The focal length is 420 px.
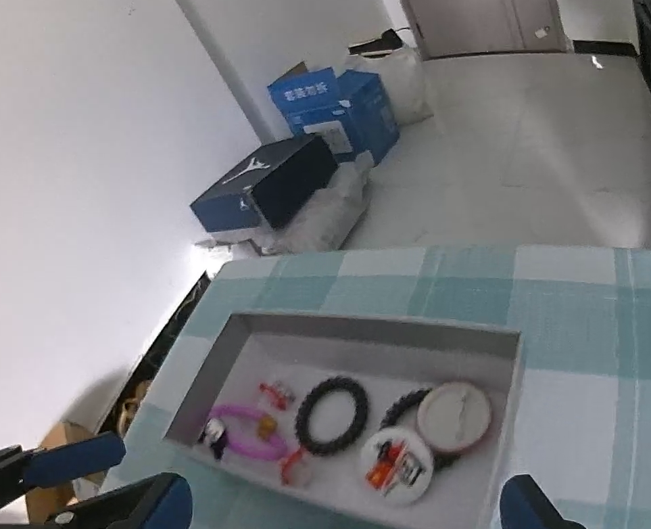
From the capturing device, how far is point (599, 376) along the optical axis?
192mm

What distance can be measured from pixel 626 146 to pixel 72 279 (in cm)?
156.7

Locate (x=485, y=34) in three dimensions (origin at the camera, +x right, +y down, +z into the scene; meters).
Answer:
(0.831, -1.336, 1.954)

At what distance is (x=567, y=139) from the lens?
1.130 metres

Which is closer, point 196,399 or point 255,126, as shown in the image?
point 196,399

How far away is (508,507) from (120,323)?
3.482 feet

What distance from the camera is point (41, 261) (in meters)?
0.813

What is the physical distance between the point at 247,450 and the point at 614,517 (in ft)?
0.660

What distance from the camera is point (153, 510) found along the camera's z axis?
3.12 inches

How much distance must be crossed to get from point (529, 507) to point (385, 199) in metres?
1.167

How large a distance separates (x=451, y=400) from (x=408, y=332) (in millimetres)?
47

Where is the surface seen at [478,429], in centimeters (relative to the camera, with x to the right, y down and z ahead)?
(7.9, 8.2, 19.1)

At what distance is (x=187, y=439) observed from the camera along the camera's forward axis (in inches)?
8.84

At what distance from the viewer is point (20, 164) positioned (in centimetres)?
75.8

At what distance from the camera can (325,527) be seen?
0.643 ft

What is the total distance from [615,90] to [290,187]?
137.3cm

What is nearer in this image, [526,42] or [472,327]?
[472,327]

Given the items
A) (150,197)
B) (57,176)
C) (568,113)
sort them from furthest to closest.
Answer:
(568,113) → (150,197) → (57,176)

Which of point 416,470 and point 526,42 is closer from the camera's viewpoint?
point 416,470

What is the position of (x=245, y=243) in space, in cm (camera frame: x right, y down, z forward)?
(-21.3, -6.2, 111.3)

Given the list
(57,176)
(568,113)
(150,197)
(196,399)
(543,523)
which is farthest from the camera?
(568,113)

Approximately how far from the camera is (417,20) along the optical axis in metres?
2.091

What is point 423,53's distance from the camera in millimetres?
2214
